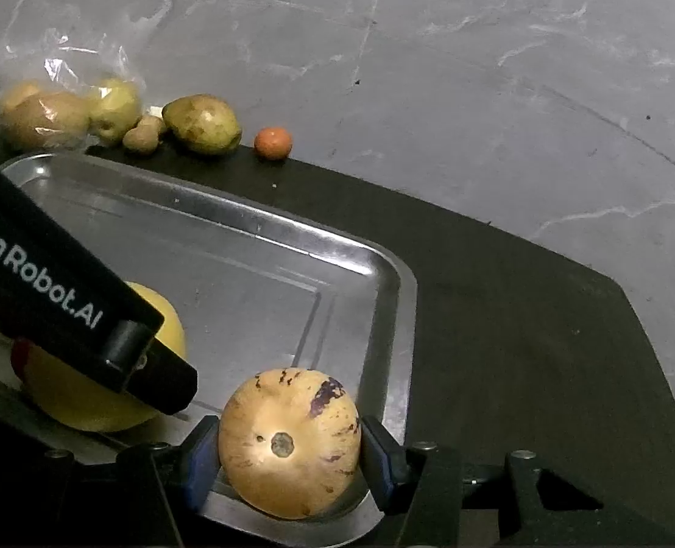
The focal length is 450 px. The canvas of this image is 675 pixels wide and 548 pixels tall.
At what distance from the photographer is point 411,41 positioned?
0.34 m

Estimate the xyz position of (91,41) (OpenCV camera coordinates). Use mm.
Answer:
(-235, -241, 363)

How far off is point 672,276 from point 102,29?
0.64m

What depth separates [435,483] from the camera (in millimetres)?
79

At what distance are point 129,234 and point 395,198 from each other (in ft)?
0.76

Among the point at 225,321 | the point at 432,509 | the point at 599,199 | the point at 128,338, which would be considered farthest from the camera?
the point at 599,199

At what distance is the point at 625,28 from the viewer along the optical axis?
0.29 m

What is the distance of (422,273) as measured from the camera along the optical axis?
1.038ft

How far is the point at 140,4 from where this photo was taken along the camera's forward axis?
0.34 meters

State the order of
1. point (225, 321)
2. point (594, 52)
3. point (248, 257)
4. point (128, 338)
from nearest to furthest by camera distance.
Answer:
1. point (128, 338)
2. point (225, 321)
3. point (248, 257)
4. point (594, 52)

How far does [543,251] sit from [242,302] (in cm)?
30.8

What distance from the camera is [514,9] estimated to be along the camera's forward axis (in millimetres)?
311

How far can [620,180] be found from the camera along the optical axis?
14.49 inches

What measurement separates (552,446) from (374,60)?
0.32 meters

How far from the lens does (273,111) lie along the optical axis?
393mm

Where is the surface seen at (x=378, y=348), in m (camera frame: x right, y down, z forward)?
(0.022, 0.038, 0.234)

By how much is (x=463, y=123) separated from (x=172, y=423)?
0.33 metres

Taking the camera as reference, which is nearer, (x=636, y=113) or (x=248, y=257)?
(x=248, y=257)

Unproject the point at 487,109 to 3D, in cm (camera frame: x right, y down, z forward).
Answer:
(13.2, -14.4, 36.3)

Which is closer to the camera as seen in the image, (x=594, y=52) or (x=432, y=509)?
(x=432, y=509)

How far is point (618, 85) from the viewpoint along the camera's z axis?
324mm

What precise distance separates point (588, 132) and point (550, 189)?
0.07 metres

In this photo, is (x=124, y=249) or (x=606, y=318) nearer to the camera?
(x=124, y=249)
